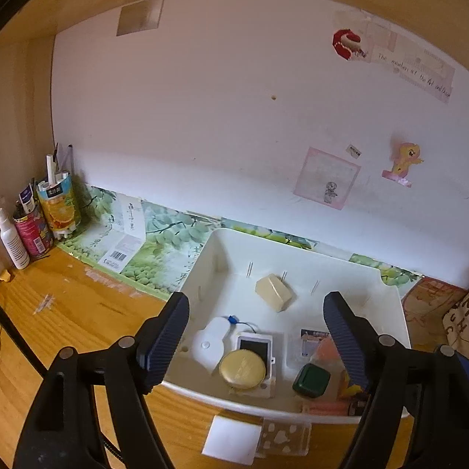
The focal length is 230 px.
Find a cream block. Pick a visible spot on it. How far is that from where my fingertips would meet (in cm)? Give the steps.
Where the fingertips would meet: at (253, 295), depth: about 13.1 cm
Cream block: at (275, 292), depth: about 34.1 cm
Ahead = object depth - fingertip depth = 34.1 - 13.1 = 21.0 cm
Right of the fingertips: about 3.4 cm
Down from the fingertips: about 5.1 cm
Distance = sqrt(ahead^2 + right^2 + down^2) = sqrt(21.0^2 + 3.4^2 + 5.1^2) = 21.9 cm
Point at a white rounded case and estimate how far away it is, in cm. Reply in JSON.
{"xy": [213, 340], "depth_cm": 28.0}
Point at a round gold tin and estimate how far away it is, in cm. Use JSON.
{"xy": [242, 368], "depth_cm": 23.7}
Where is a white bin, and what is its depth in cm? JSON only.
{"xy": [216, 247], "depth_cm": 36.9}
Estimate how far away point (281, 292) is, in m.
0.343
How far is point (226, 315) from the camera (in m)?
0.337
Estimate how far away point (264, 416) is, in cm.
20.4
